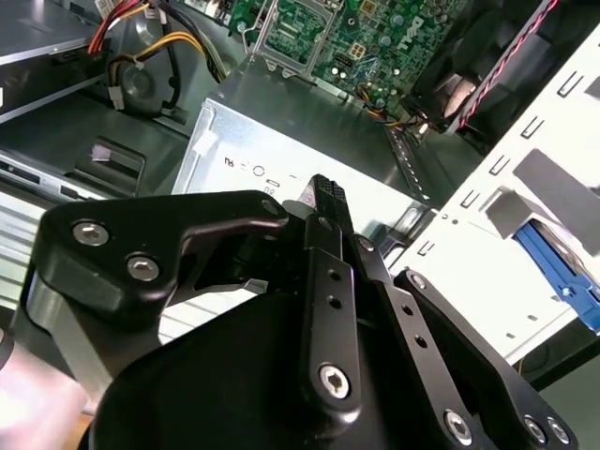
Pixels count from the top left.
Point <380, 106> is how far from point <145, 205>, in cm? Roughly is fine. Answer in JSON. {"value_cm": 27}
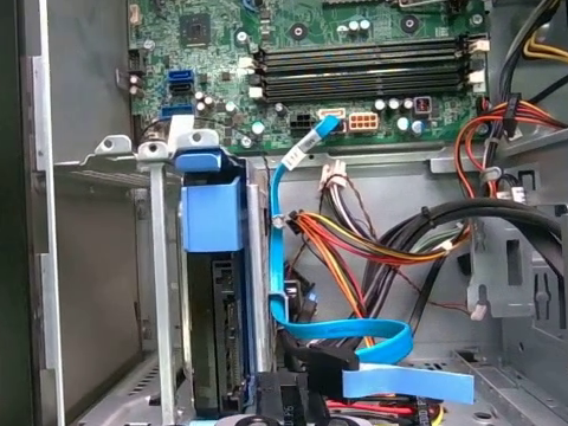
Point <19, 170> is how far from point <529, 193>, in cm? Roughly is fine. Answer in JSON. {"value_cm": 26}
